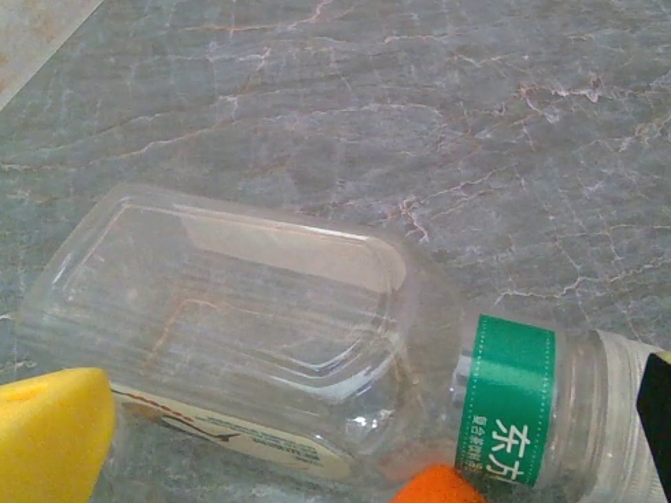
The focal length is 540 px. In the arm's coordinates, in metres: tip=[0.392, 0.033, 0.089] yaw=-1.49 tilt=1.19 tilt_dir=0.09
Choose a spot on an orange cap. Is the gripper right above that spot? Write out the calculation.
Orange cap: at (438, 488)
Spot straight below the gripper: (383, 449)
Error right in the image ≈ 0.011 m
Error up in the image ≈ -0.007 m
Image right, in the arm's axes = (cos(yaw), sin(yaw)) = (cos(-1.49), sin(-1.49)) = (0.081, -0.997)
Image up, in the arm's axes = (-sin(yaw), cos(yaw)) = (0.997, 0.081)
Move = error right · image right + error up · image up = 0.011 · (0.081, -0.997) + (-0.007) · (0.997, 0.081) = (-0.006, -0.012) m
Target = tip + move = (0.392, 0.033) + (-0.006, -0.012) = (0.386, 0.021) m
Distance to move = √((-0.006)² + (-0.012)²) = 0.013 m
Lined up (within 0.02 m)? 0.013 < 0.02, so yes
